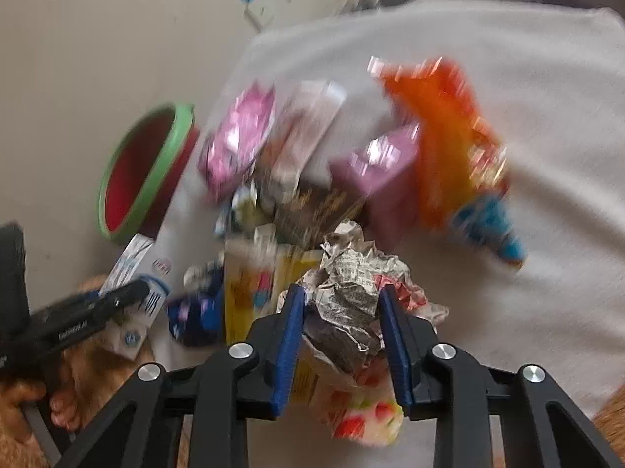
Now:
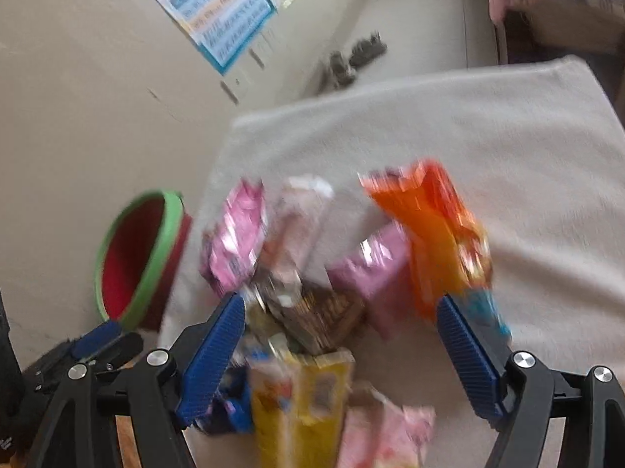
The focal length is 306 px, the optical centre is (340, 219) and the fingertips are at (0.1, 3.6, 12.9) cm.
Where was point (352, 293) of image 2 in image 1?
[352, 189]
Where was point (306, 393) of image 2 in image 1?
[283, 287]
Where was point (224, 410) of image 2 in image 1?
[198, 311]
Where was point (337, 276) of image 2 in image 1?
[338, 170]
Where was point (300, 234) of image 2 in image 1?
[306, 134]
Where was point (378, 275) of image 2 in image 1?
[382, 175]
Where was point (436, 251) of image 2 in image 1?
[447, 148]
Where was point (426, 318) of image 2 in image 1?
[430, 226]
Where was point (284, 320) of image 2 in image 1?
[276, 215]
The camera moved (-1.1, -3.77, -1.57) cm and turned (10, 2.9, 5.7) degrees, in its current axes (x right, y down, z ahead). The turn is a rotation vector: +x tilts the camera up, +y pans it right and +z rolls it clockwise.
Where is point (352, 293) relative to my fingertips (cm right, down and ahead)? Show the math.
In image 1: (352, 189)
Lens distortion: small
Without the rotation = (352, 189) rotated by (-10, -2.9, -5.7) degrees = (336, 242)
Parallax in y = 242 - 293 = -51 px
Pixels from centre = 242 - 219 = 23 px
Depth = (focal length * move down - pixels from centre * move ahead) / parallax = (306 * (-3.77) - 23 * (-1.57)) / (-51) = (-1153.62 - (-36.11)) / (-51) = -1117.51 / (-51) = 21.9 cm
Right of the camera = (x - centre x) * depth / focal length = (352 - 340) * 21.9 / 306 = 0.9 cm
Down from the camera = (y - centre y) * depth / focal length = (293 - 219) * 21.9 / 306 = 5.3 cm
From the fingertips = (right, down, depth) - fingertips = (0.9, 5.3, 21.9) - (0.1, 3.6, 12.9) = (0.8, 1.7, 9.0) cm
Between the fingers? no
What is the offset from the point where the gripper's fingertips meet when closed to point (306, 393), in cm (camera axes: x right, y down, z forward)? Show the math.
In image 1: (283, 287)
Lens distortion: too large to triangulate
Estimated depth: about 16.4 cm
Right of the camera: about -2.1 cm
Down from the camera: about 10.6 cm
From the fingertips = (right, down, depth) - fingertips = (-2.1, 10.6, 16.4) - (0.1, 3.6, 12.9) = (-2.2, 7.0, 3.5) cm
Between the fingers? no
